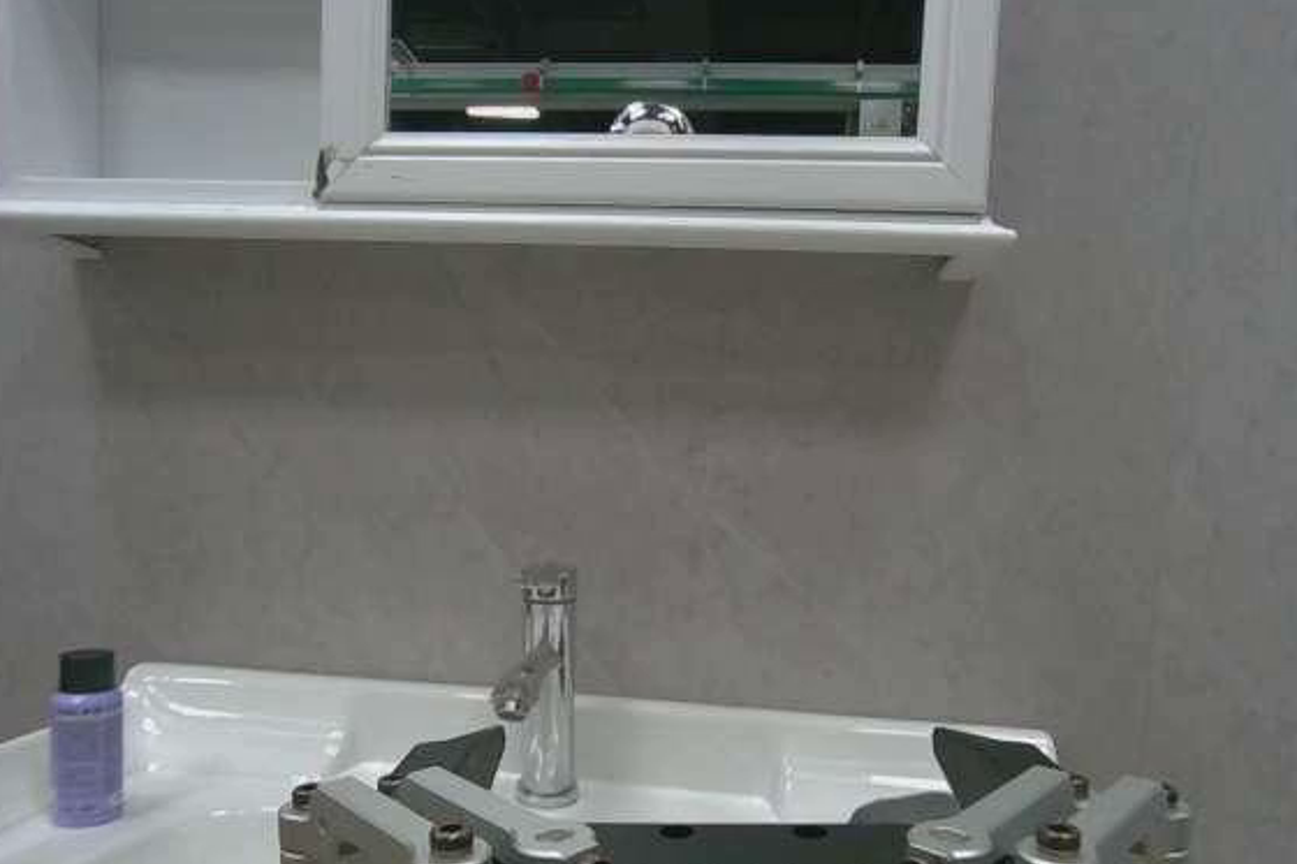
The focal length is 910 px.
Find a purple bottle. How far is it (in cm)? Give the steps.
Pixel: (86, 740)
Endpoints: (86, 649), (86, 825)
Apparent span = 825 - 649 = 176 px
True span ~ 12.4 cm
Depth = focal length * true span / apparent span = 910 * 12.4 / 176 = 64.1 cm
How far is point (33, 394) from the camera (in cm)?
82.7
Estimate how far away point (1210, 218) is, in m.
0.702
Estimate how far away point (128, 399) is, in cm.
81.6
